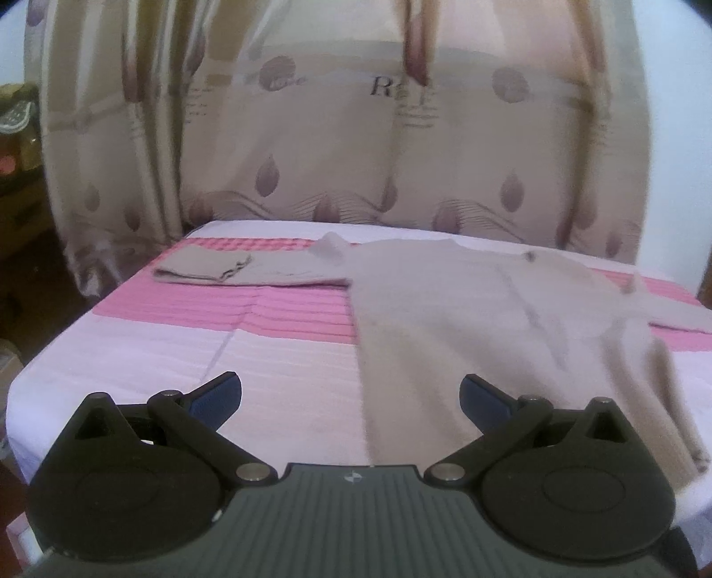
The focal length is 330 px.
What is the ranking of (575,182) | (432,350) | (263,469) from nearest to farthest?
(263,469)
(432,350)
(575,182)

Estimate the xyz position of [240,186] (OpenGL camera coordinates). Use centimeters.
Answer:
(-23.9, 23.5, -67.1)

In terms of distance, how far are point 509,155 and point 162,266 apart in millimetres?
679

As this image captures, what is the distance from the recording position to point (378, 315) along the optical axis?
0.38 meters

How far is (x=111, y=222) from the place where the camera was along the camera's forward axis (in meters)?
0.71

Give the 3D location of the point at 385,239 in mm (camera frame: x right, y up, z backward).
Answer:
(62, 96, -581)

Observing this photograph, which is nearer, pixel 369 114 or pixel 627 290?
pixel 627 290

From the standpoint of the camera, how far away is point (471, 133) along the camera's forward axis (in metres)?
0.57

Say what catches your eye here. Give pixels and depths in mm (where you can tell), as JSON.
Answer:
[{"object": "beige long-sleeved garment", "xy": [467, 320], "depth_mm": 370}, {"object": "bed", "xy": [134, 355], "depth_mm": 296}, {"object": "white wall", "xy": [668, 155]}, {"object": "patterned curtain", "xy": [334, 146], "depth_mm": 621}]

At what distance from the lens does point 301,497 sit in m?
0.05

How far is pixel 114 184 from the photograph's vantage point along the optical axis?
2.162 feet

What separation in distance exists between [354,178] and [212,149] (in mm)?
306

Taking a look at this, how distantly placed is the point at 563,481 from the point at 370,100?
26.06 inches

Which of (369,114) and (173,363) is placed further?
(369,114)

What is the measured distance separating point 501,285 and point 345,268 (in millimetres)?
227

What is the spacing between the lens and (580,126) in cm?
51.2

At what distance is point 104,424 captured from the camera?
72mm

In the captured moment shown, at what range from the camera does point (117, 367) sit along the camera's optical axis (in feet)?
0.91
